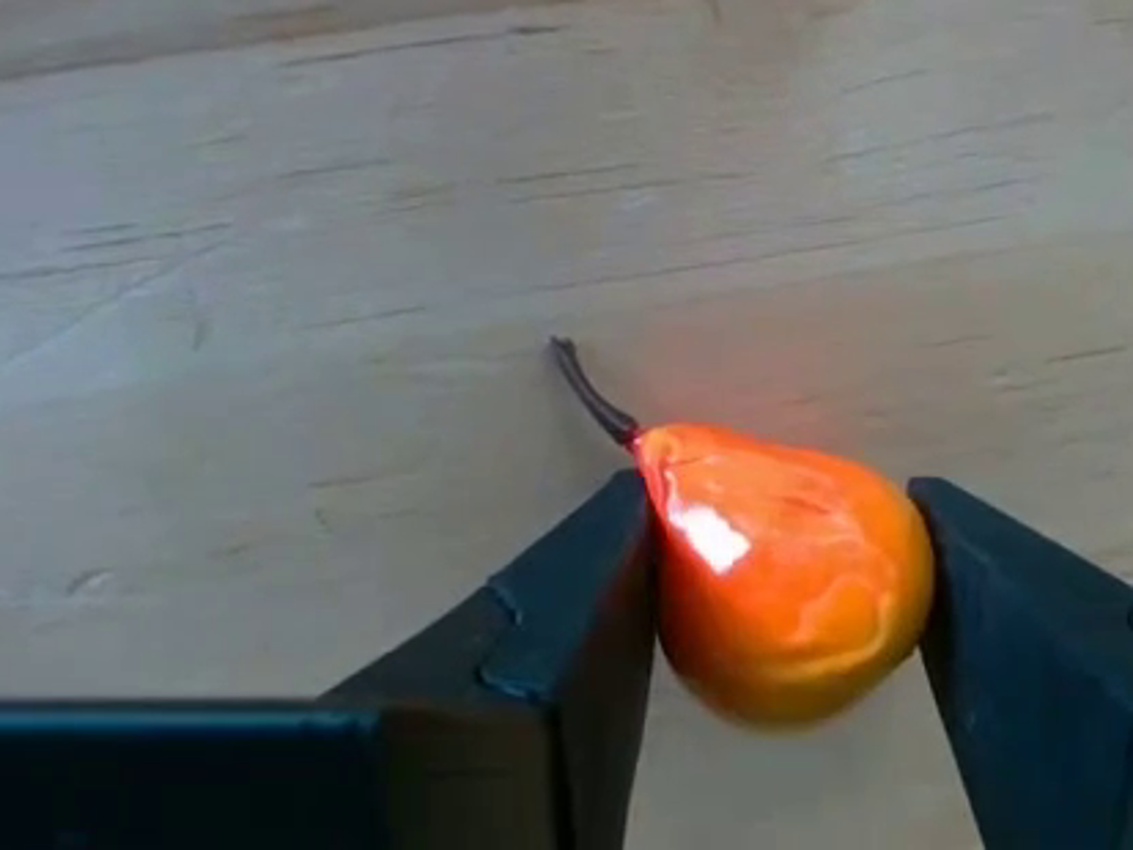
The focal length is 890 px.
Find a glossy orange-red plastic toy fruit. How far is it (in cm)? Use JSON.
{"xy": [794, 566], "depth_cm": 8.9}
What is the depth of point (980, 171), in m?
0.109
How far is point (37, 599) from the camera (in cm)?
10.3
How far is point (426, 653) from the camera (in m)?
0.062
